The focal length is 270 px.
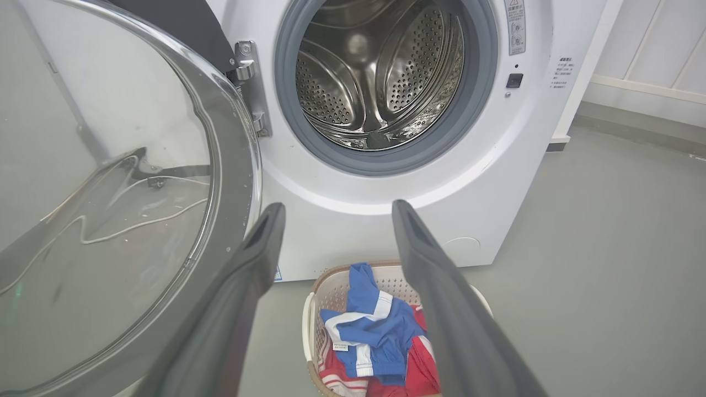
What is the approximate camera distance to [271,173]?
473 mm

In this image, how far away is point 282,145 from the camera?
46.2 centimetres

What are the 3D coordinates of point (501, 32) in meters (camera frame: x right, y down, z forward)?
(0.222, -0.231, 0.385)

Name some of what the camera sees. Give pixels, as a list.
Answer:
- door (111, 193)

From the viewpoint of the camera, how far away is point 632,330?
1.844 feet

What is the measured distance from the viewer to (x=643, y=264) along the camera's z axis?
0.699 metres

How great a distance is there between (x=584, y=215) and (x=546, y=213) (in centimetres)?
12.1

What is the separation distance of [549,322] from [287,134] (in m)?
0.690

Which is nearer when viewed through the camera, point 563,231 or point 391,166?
point 391,166

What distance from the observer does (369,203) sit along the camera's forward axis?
1.792 ft

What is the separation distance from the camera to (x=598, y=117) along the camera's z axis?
54.61 inches

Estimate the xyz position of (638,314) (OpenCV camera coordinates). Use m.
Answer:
(0.679, 0.291, 0.590)

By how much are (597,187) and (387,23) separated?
0.973m

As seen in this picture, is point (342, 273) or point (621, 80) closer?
point (342, 273)

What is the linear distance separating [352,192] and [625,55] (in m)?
1.843

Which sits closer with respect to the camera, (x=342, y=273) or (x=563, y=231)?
(x=342, y=273)

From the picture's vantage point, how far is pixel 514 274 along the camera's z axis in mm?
697

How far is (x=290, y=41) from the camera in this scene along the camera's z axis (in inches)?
14.69
